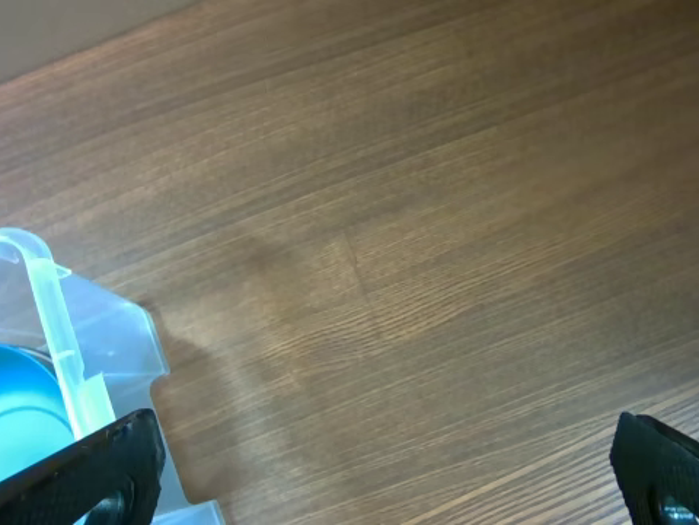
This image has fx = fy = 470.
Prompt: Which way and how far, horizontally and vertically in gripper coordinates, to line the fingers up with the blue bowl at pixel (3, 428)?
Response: 11.3 inches to the left, 7.1 inches down.

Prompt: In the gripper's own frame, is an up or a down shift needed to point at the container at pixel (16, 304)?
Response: Down.

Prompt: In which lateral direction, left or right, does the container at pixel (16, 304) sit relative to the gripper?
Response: Left.

